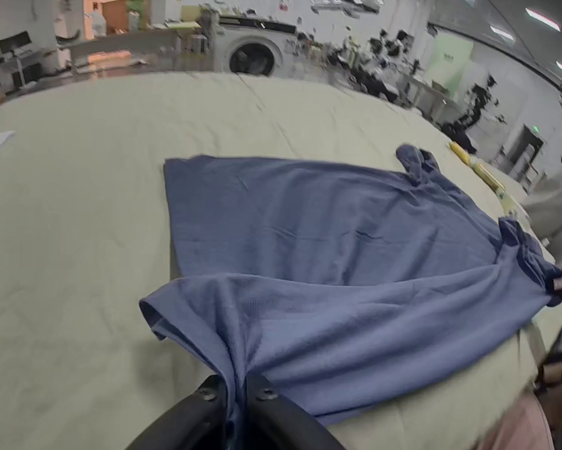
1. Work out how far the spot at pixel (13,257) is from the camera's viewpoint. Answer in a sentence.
It's roughly 16.0 cm from the lens.
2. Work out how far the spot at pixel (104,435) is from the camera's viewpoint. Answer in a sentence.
It's roughly 9.7 cm from the lens.
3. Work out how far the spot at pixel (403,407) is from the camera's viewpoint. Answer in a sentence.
It's roughly 17.3 cm from the lens.
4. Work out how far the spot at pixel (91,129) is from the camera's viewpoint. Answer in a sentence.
It's roughly 37.2 cm from the lens.
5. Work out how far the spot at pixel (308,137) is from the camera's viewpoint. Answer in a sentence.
It's roughly 49.0 cm from the lens.
